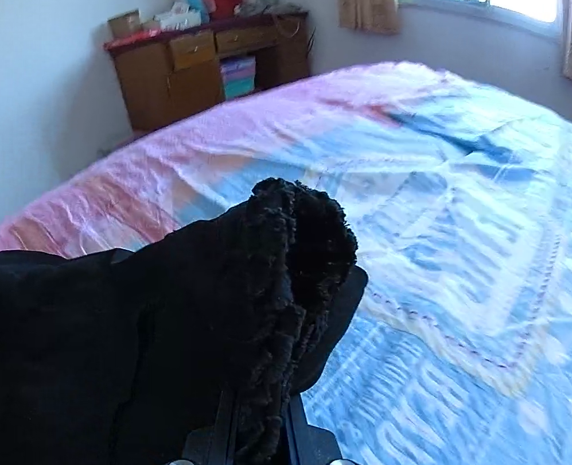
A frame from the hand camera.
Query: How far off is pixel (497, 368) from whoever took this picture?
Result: 22.5 cm
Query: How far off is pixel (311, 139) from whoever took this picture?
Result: 52.4 cm
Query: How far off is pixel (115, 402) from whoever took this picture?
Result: 14.2 cm
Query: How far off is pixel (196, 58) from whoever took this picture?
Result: 161.0 cm
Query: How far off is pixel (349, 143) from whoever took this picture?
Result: 51.9 cm
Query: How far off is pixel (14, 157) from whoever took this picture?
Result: 149.0 cm
